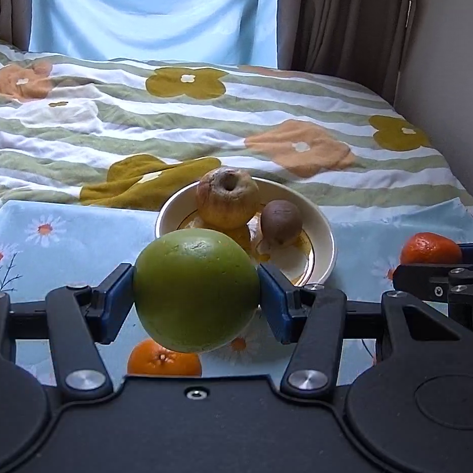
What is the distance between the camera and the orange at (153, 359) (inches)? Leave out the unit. 10.5
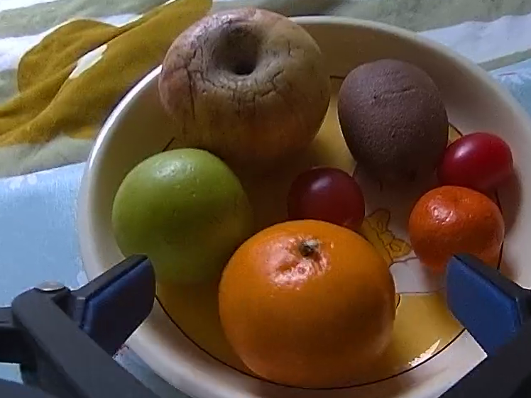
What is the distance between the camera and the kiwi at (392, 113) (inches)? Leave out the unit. 8.8
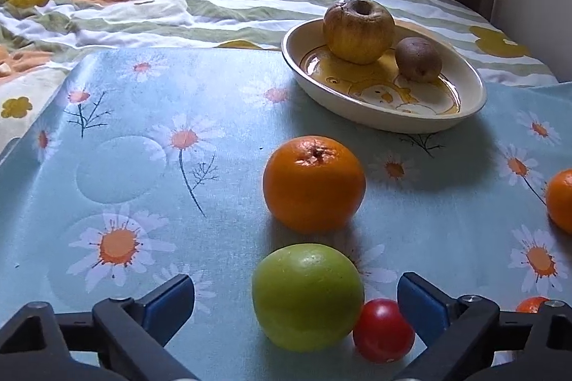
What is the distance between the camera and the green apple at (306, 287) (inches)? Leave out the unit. 5.9
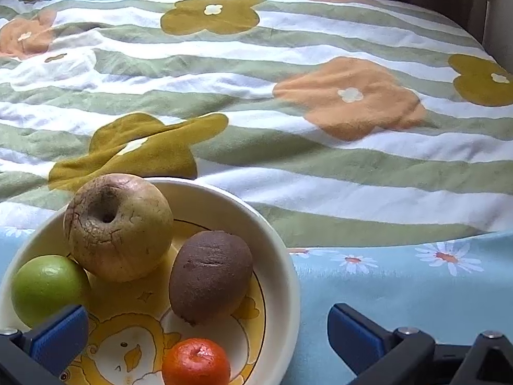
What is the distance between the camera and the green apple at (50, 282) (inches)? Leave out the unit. 8.7
